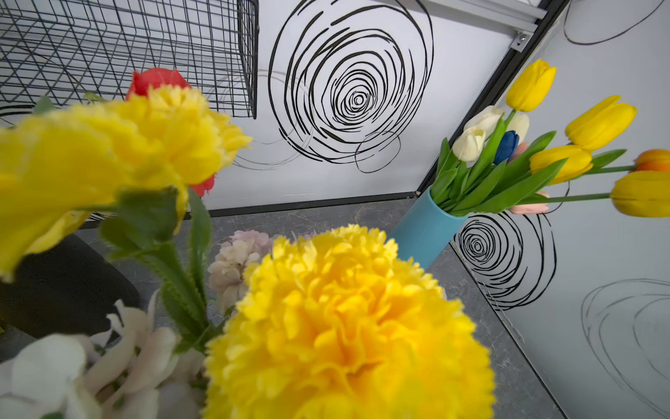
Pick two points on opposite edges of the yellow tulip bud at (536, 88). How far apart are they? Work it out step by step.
Physical span ≈ 3.3 cm
Edges: (518, 77), (546, 95)
Span in pixels = √((546 − 518)² + (95 − 77)²) = 33 px
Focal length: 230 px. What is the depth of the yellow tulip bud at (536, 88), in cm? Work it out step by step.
Distance = focal length × physical span / span in pixels = 230 × 3.3 / 33 = 23.0 cm
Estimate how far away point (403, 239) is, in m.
0.404
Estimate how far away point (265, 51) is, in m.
0.355
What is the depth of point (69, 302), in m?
0.257
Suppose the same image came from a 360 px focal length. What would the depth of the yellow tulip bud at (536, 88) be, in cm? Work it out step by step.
Distance = focal length × physical span / span in pixels = 360 × 3.3 / 33 = 36.0 cm
